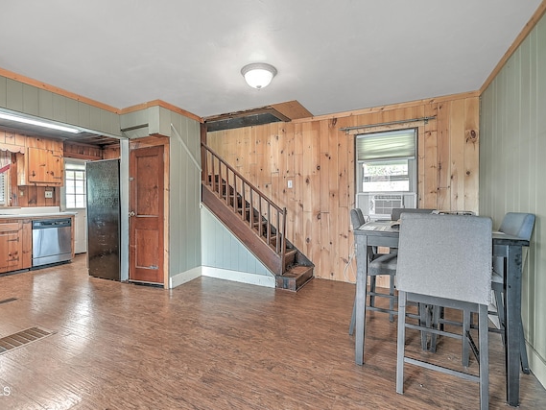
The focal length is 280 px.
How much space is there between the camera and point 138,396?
65.3 inches

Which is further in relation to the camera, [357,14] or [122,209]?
[122,209]

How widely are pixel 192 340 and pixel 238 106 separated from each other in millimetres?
2912

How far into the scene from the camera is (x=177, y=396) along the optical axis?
1667 mm

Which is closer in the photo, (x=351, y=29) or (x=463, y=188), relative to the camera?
(x=351, y=29)

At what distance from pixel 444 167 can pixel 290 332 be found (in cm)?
284

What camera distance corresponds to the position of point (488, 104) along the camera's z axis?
3.04 metres

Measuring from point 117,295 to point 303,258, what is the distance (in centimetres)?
266

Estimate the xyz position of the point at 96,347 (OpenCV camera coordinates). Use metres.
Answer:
(-1.44, 1.16, 2.21)

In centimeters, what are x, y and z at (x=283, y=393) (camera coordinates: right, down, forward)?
(6, 117, 171)

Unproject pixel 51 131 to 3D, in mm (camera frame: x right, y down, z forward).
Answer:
(-4014, -1336, 4894)

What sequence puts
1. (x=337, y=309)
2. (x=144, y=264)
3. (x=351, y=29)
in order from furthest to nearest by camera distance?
1. (x=144, y=264)
2. (x=337, y=309)
3. (x=351, y=29)

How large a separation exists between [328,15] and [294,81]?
3.50 ft

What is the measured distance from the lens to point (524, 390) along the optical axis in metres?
1.78

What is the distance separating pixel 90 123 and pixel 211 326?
2.93m

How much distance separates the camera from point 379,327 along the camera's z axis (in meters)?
2.65

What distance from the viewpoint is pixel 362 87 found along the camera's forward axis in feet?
10.4

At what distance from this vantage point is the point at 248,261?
404 centimetres

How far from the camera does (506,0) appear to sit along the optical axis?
181cm

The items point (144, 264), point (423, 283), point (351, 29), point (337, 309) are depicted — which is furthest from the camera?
point (144, 264)

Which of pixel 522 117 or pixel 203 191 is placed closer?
pixel 522 117

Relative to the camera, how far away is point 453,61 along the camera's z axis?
263cm

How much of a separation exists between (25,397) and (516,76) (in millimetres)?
4186
